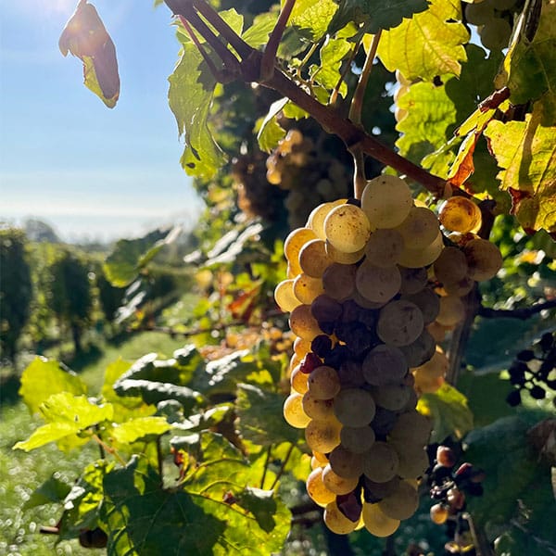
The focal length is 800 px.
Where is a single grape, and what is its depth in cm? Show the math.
Location: (386, 201)
Edge pixels: (382, 227), (390, 176)
Span in pixels = √((390 - 382)² + (227 - 176)²) = 52 px
Actual span ≈ 1.9 cm
Distance = focal length × actual span / span in pixels = 800 × 1.9 / 52 = 29.2 cm
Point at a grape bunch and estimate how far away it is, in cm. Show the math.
Location: (369, 345)
Edge pixels: (355, 528), (383, 175)
Span in pixels = √((383 - 355)² + (528 - 175)²) = 354 px
Actual span ≈ 13.8 cm
Distance = focal length × actual span / span in pixels = 800 × 13.8 / 354 = 31.2 cm
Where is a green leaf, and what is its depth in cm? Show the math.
Location: (195, 112)
Edge pixels: (185, 44), (203, 176)
Span in pixels = √((203 - 185)² + (176 - 44)²) = 133 px
Actual span ≈ 5.1 cm
Distance = focal length × actual span / span in pixels = 800 × 5.1 / 133 = 30.7 cm
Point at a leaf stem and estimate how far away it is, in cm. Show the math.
Location: (363, 82)
Edge pixels: (353, 122), (379, 30)
Span in pixels = √((379 - 353)² + (122 - 30)²) = 96 px
Actual span ≈ 3.7 cm
Distance = focal length × actual span / span in pixels = 800 × 3.7 / 96 = 30.8 cm
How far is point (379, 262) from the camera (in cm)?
29.7
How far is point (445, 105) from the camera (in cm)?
36.0
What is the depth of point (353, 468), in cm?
31.4
